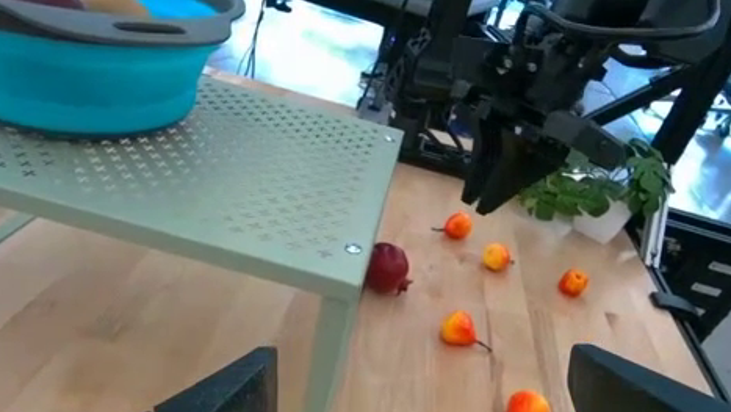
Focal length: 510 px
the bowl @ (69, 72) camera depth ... 0.249 m.
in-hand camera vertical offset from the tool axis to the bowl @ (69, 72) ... Up by 0.065 m.
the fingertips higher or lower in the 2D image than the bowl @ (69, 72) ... Lower.
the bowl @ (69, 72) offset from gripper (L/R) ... Left by 0.163 m.
